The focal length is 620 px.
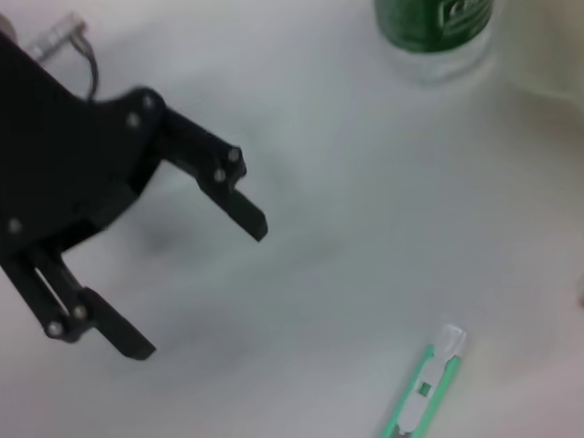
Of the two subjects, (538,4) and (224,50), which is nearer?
(538,4)

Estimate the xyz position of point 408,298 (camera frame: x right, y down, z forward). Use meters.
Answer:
(0.055, 0.038, 0.290)

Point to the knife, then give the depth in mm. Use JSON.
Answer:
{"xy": [423, 397], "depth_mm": 263}

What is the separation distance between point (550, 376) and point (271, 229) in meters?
0.148

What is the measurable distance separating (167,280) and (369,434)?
128 mm

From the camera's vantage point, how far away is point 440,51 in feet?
0.978

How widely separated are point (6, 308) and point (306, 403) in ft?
0.570

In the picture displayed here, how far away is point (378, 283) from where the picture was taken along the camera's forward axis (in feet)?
0.972

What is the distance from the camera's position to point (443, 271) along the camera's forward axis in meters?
0.291

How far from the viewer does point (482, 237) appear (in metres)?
0.292

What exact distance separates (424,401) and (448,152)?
125 millimetres

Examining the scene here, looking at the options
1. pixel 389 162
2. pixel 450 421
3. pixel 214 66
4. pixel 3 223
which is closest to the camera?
pixel 3 223

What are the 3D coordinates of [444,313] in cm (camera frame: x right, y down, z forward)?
(7.0, 4.4, 28.4)

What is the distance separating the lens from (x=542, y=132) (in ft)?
0.999

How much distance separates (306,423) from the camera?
0.281 meters

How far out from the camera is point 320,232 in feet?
1.029

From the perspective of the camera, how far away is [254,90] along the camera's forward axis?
1.168 feet

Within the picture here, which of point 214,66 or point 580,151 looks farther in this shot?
point 214,66
